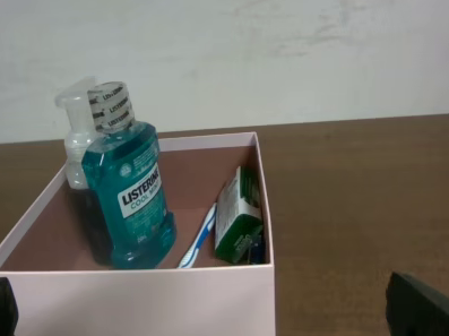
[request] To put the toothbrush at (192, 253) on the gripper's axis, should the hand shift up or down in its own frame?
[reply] Down
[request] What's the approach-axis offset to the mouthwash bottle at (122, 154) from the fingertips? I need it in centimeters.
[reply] About 19.2 centimeters
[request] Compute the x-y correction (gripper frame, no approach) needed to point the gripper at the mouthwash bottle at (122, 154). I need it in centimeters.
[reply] Left 5.5 centimeters, then down 4.2 centimeters
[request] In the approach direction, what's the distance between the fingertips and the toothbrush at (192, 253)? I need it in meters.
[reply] About 0.217 meters
